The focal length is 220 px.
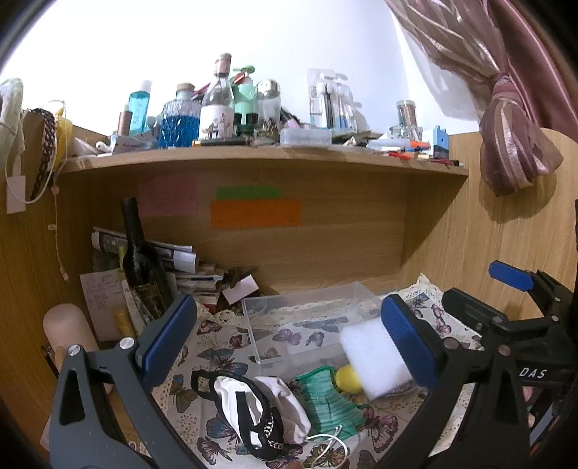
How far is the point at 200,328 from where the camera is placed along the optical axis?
1.236ft

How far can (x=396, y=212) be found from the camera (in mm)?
571

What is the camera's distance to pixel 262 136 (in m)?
0.29

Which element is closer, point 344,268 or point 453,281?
point 453,281

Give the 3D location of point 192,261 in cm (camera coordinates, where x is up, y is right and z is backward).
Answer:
(-4.7, -16.8, -35.9)

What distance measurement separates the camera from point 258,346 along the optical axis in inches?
14.70

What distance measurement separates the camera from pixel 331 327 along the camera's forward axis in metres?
0.43

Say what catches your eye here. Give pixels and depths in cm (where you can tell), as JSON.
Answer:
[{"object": "dark wine bottle", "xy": [139, 260], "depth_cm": 28.2}, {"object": "black strap", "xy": [244, 416], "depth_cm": 17.8}, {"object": "pink cylinder", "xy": [66, 331]}, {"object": "foam block", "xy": [372, 356], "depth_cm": 24.3}, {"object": "curtain", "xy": [513, 118]}]

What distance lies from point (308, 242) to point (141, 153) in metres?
0.41

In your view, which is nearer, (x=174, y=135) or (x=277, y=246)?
(x=174, y=135)

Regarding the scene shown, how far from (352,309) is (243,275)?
0.850ft

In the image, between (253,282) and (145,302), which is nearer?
(145,302)

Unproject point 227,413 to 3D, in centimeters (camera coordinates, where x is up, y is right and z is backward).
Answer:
(-21.6, -7.5, -19.4)

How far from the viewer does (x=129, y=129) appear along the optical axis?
25.4 centimetres

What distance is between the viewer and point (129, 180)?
0.40 m

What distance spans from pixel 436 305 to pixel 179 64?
34.64 inches

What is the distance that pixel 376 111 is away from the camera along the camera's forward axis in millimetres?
518

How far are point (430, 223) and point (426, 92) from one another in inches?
15.39
